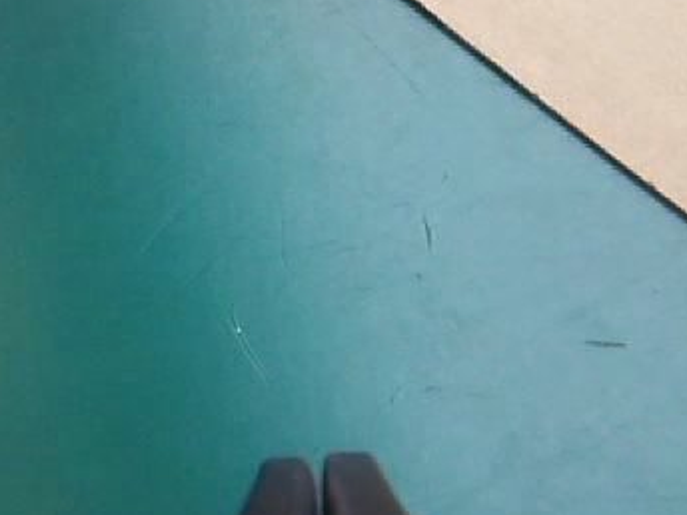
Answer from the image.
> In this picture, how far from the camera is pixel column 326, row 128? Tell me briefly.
The camera depth at pixel column 326, row 128 is 0.269 m.
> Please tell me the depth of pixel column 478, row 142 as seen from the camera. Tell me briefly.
The depth of pixel column 478, row 142 is 0.264 m.
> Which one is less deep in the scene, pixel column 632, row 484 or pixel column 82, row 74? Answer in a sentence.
From the camera's viewpoint, the closer of pixel column 632, row 484 and pixel column 82, row 74 is pixel column 632, row 484.
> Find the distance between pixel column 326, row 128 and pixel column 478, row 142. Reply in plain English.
Straight-line distance, pixel column 326, row 128 to pixel column 478, row 142: 0.041 m.
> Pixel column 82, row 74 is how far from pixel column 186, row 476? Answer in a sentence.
Pixel column 186, row 476 and pixel column 82, row 74 sit about 0.120 m from each other.
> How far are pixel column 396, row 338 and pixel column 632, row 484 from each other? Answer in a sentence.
Taking depth into account, pixel column 396, row 338 and pixel column 632, row 484 are 0.064 m apart.
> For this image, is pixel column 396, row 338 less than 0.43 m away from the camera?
Yes
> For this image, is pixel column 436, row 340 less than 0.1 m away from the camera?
No
